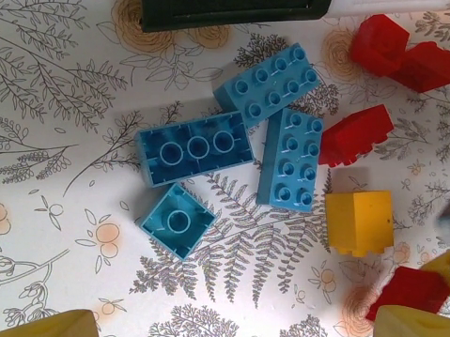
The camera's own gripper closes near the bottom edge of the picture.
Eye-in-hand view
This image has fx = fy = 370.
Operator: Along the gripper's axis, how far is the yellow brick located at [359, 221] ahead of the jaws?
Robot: 13.6 cm
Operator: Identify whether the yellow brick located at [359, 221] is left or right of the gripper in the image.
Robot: right
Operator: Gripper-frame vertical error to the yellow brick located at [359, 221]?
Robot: down 5.0 cm
